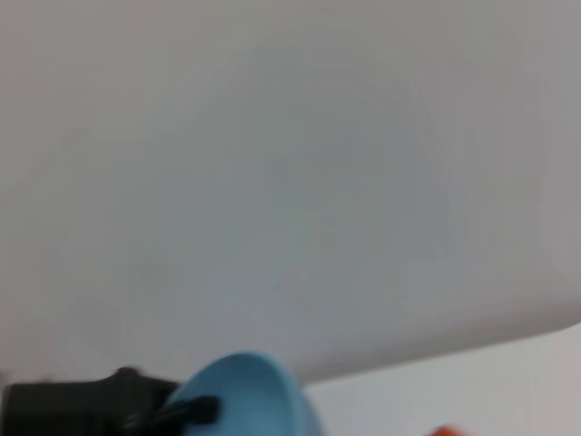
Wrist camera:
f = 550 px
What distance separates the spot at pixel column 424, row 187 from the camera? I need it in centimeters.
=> Looks like 44.6 centimeters.
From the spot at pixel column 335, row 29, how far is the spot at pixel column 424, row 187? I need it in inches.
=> I get 5.6 inches.
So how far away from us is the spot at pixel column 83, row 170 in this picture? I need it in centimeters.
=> Roughly 61.3 centimeters.
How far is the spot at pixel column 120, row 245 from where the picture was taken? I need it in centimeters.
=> Around 66.9 centimeters.
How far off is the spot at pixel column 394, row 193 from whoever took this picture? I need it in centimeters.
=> The spot at pixel column 394, row 193 sits about 46.1 centimeters away.
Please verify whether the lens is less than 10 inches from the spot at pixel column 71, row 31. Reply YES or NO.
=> NO
